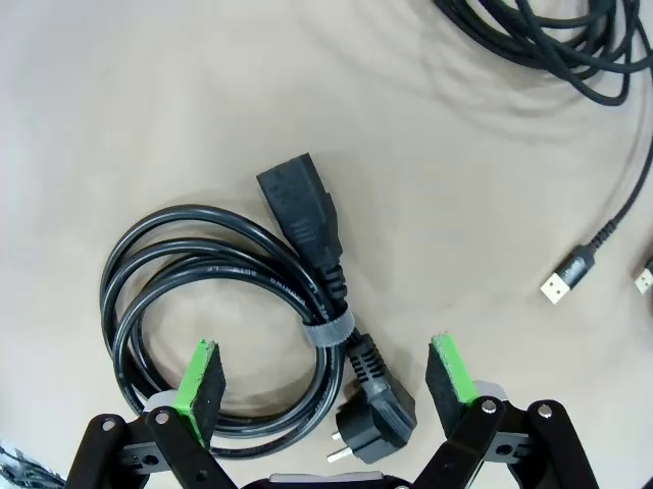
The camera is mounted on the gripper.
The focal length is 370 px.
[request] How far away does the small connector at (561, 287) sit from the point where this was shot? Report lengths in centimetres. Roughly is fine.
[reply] About 17 centimetres.
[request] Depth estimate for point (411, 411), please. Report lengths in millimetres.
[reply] About 169 millimetres.
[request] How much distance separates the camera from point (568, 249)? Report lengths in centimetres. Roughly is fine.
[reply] About 17 centimetres.
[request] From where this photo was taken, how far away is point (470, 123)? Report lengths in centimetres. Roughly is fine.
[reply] About 15 centimetres.
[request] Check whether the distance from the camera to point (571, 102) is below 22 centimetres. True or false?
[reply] True.
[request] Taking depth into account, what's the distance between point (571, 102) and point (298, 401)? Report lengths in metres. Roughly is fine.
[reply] About 0.20 metres.
